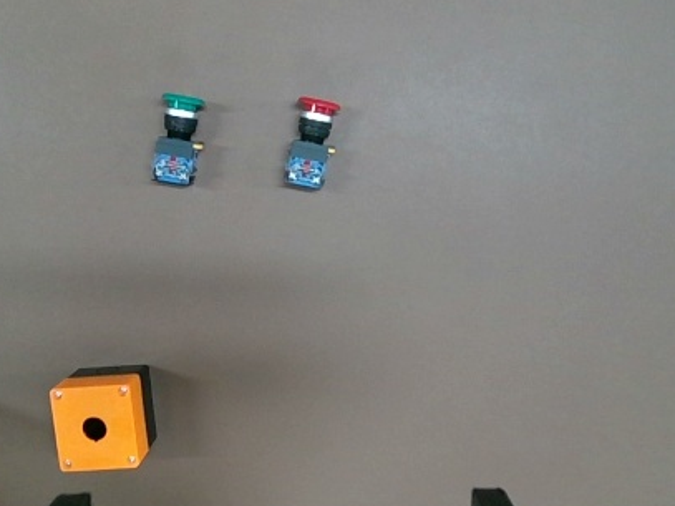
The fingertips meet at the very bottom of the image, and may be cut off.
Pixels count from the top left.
Should you shift left or right to be lined up with the orange box located at (101, 405)?
(A) right
(B) left
B
how far do the fingers have to go forward to get to the orange box located at (101, 405)
(A) 39.3 cm
(B) 23.4 cm
A
